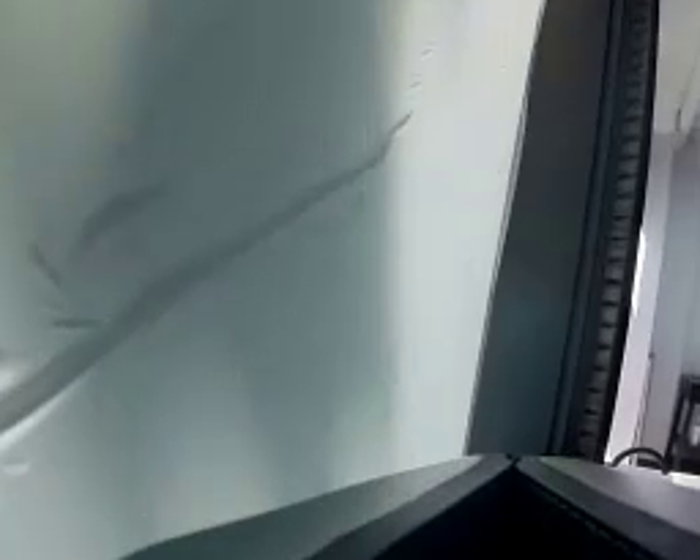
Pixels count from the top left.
Point x=149, y=195 — depth?
Options: 41 mm | 89 mm | 194 mm
Answer: 89 mm
Is point x=643, y=127 nearer to the point the photo was taken from than point x=422, y=165?
Options: Yes | No
Answer: No
Where along the depth axis is point x=168, y=266, counting from the camera?
Options: 96 mm | 423 mm | 157 mm | 258 mm
Answer: 96 mm
Checking: how far is point x=676, y=315 from my camera right now?
Options: 2480 mm | 1139 mm
Answer: 2480 mm
